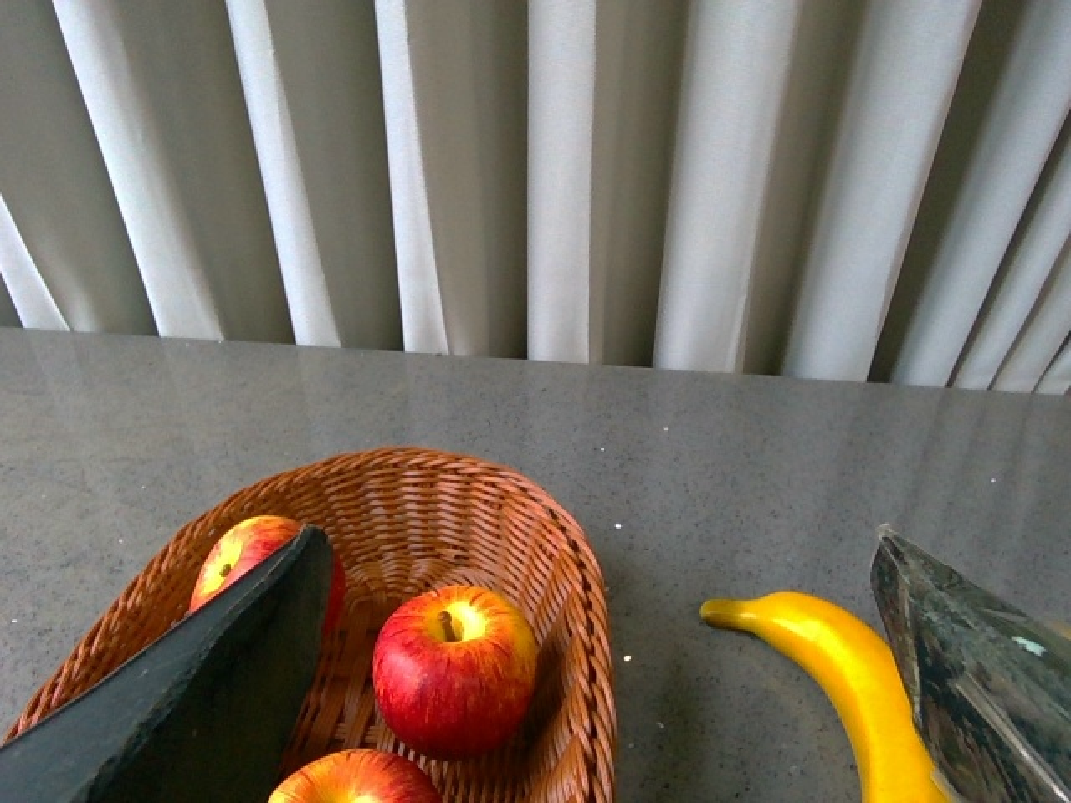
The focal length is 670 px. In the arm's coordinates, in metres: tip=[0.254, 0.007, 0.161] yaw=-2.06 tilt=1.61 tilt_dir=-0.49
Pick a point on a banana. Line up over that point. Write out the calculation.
Banana: at (845, 688)
Going straight down, the gripper lands: below the picture
Gap right in the picture ≈ 0.155 m
Gap up in the picture ≈ 0.148 m
Picture right, in the arm's axes = (cos(yaw), sin(yaw)) = (cos(-2.06), sin(-2.06)) = (-0.470, -0.883)
Picture up, in the arm's axes = (-sin(yaw), cos(yaw)) = (0.883, -0.470)
Move = gap right × picture right + gap up × picture up = 0.155 × (-0.470, -0.883) + 0.148 × (0.883, -0.470) = (0.058, -0.206) m
Target = tip + move = (0.254, 0.007) + (0.058, -0.206) = (0.312, -0.199) m
Length of the move = √(0.058² + (-0.206)²) = 0.214 m
Lined up before moving (within 0.02 m)? 0.214 ≥ 0.02, so no
